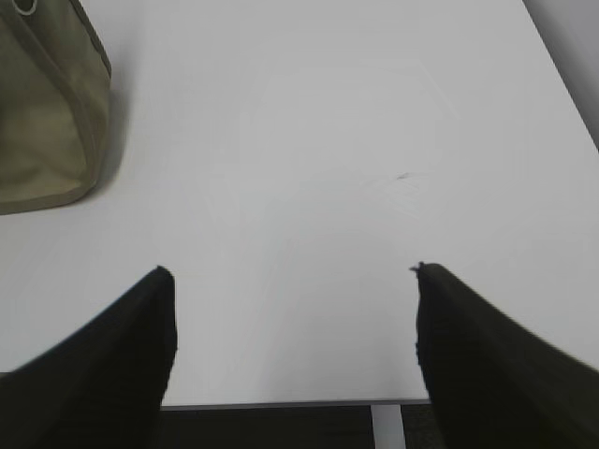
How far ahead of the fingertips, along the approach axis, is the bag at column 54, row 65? Something like 24.1 centimeters.
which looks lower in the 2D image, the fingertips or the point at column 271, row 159 The fingertips are lower in the 2D image.
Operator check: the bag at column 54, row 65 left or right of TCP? The bag at column 54, row 65? left.
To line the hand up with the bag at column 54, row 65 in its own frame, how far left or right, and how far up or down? It's 16.5 centimeters left and 3.0 centimeters up in the gripper's frame.
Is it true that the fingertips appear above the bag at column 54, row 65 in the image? No.
